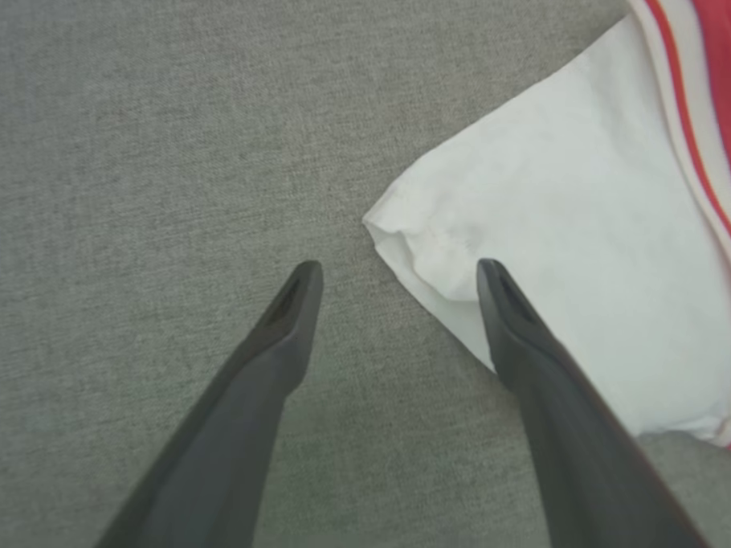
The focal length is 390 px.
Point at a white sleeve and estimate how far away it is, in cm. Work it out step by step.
Position in the image: (550, 193)
Edge pixels: (491, 113), (711, 436)
Size in the image = sqrt((711 - 491)**2 + (436 - 113)**2) = 391 px
Actual size ~ 13.2 cm
Depth = focal length * actual size / size in the image = 390 * 13.2 / 391 = 13.2 cm
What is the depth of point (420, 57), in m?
0.14
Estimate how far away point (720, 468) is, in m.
0.13
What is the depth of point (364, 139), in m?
0.14
